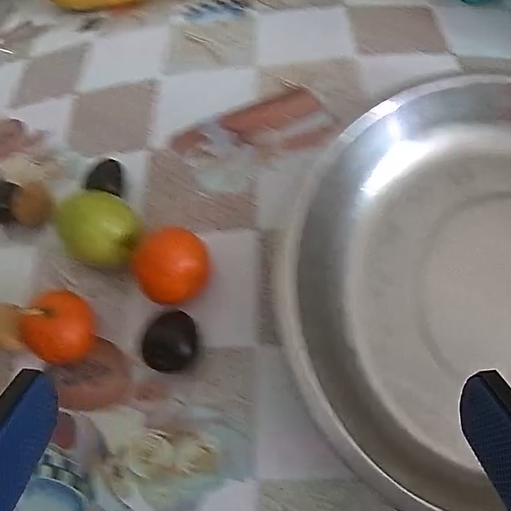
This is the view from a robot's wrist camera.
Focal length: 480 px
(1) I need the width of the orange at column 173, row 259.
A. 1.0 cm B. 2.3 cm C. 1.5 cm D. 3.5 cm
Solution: D
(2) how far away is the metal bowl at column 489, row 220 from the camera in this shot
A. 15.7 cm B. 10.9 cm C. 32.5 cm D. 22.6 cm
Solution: D
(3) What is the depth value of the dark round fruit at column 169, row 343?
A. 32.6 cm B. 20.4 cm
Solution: B
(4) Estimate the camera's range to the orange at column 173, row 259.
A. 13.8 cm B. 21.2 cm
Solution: B
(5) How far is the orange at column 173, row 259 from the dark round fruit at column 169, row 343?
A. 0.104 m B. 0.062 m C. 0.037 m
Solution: C
